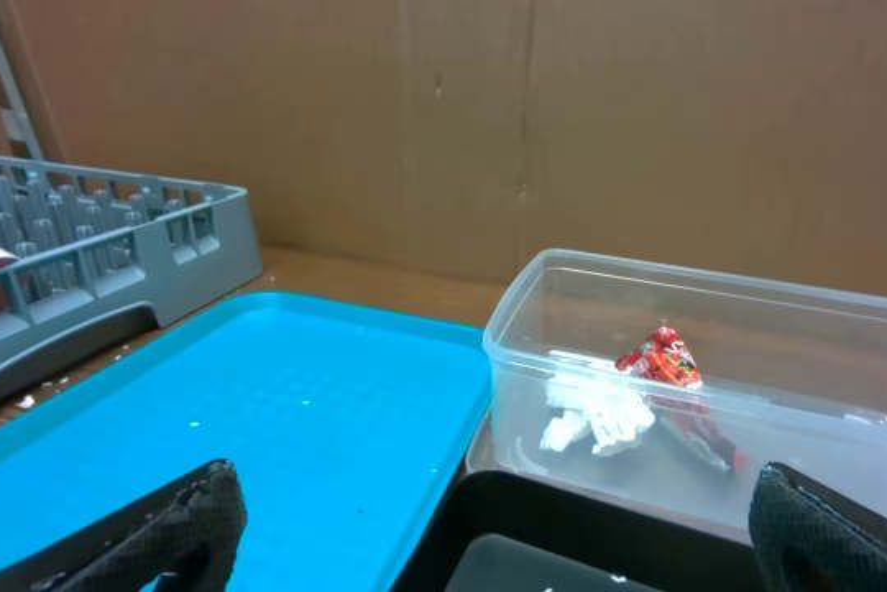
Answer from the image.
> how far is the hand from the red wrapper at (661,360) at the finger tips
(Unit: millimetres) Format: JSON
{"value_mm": 353}
